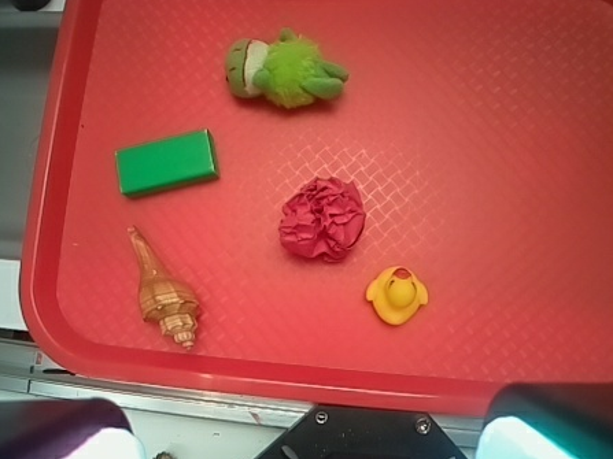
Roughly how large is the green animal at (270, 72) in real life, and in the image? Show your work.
Physical size ~ 6.3 cm
Opposite edges: (227, 83), (323, 60)
Size in pixels = sqrt((323 - 227)**2 + (83 - 60)**2) = 99 px
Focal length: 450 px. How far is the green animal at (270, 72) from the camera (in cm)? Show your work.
Depth = focal length * physical size / size in pixels = 450 * 6.3 / 99 = 28.6 cm
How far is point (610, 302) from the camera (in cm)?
28.6
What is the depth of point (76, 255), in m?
0.299
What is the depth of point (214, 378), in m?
0.276
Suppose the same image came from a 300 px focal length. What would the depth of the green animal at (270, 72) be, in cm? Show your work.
Depth = focal length * physical size / size in pixels = 300 * 6.3 / 99 = 19.1 cm
